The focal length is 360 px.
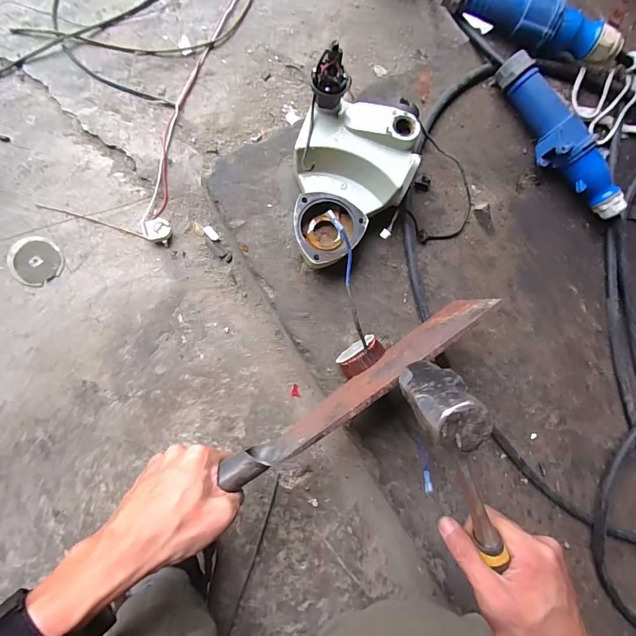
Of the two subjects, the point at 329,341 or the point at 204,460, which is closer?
the point at 204,460

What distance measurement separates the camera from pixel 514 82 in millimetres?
466

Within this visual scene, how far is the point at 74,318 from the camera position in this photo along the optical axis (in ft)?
1.399

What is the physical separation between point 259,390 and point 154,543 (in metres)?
0.212

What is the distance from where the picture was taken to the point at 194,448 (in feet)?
1.076

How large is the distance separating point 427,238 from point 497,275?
109 mm

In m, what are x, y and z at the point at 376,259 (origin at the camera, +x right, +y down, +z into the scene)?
(0.073, -0.072, 0.448)

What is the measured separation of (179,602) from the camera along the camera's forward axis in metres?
0.349

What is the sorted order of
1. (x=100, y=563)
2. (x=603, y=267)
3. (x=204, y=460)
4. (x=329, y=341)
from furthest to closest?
1. (x=603, y=267)
2. (x=329, y=341)
3. (x=204, y=460)
4. (x=100, y=563)

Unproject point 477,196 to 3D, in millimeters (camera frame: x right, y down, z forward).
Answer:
(211, -160, 480)

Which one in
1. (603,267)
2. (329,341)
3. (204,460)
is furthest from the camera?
(603,267)

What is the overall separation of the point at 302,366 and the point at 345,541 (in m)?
0.234

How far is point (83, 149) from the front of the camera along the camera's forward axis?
1.445ft

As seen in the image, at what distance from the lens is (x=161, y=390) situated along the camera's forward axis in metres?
0.442

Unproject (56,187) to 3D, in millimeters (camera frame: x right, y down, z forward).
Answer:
(-310, -154, 431)

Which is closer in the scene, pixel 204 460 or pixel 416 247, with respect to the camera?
pixel 204 460

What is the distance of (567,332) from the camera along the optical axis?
49.8 cm

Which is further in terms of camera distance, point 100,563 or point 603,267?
point 603,267

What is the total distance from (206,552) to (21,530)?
8.23 inches

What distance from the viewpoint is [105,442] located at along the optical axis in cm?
42.9

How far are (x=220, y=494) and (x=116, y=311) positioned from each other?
25.6 cm

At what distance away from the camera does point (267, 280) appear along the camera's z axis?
0.423 metres

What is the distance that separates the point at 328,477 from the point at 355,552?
104mm
